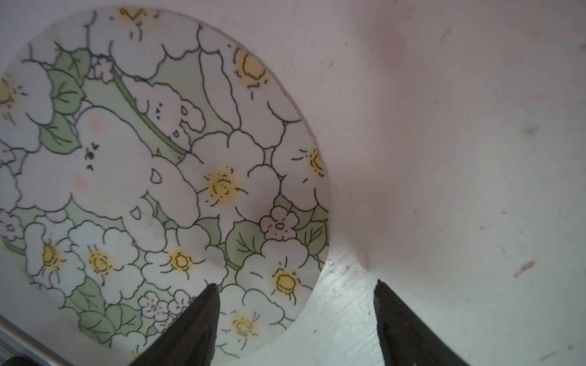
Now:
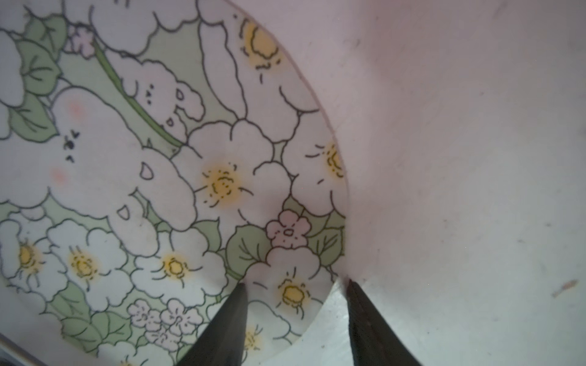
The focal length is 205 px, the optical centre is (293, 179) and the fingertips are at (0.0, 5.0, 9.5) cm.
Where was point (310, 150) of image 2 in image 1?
[295, 154]
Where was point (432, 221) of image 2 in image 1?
[403, 212]
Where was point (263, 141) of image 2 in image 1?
[255, 147]
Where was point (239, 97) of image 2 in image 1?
[234, 111]
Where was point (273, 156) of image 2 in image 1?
[264, 160]
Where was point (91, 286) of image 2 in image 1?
[106, 280]
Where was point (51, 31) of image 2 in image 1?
[77, 61]
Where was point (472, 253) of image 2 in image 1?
[440, 239]
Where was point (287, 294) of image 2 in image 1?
[281, 282]
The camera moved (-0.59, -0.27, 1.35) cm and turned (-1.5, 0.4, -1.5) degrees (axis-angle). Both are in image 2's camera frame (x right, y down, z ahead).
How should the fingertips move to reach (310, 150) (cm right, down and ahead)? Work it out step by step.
Match in image 1: (295, 154)
Lens distortion: small
Without the rotation = (295, 154) rotated by (1.5, -0.4, 1.5) degrees = (294, 149)
Shift in x = 294 - 310 = -16 px
Pixels from centre = 294 - 293 = 1 px
Depth = (focal length × move right - pixels from centre × move ahead) / shift = (205 × (-0.59) - 1 × 1.35) / (-16) = (-120.95 - 1.35) / (-16) = -122.3 / (-16) = 7.6 cm
Right of the camera = (x - centre x) × depth / focal length = (310 - 293) × 7.6 / 205 = 0.6 cm
Down from the camera = (y - centre y) × depth / focal length = (150 - 179) × 7.6 / 205 = -1.1 cm
From the fingertips = (right, down, depth) - fingertips = (0.6, -1.1, 7.6) - (0.0, 5.0, 9.5) = (0.6, -6.1, -1.9) cm
Between the fingers? no
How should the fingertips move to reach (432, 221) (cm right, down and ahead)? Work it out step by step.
Match in image 1: (403, 212)
Lens distortion: small
Without the rotation = (403, 212) rotated by (1.5, -0.4, 1.5) degrees = (400, 209)
Shift in x = 400 - 432 = -32 px
Pixels from centre = 400 - 293 = 107 px
Depth = (focal length × move right - pixels from centre × move ahead) / shift = (205 × (-0.59) - 107 × 1.35) / (-32) = (-120.95 - 144.45) / (-32) = -265.4 / (-32) = 8.3 cm
Right of the camera = (x - centre x) × depth / focal length = (432 - 293) × 8.3 / 205 = 5.6 cm
Down from the camera = (y - centre y) × depth / focal length = (221 - 179) × 8.3 / 205 = 1.7 cm
From the fingertips = (right, down, depth) - fingertips = (5.6, 1.7, 8.3) - (0.0, 5.0, 9.5) = (5.6, -3.3, -1.2) cm
Between the fingers? no
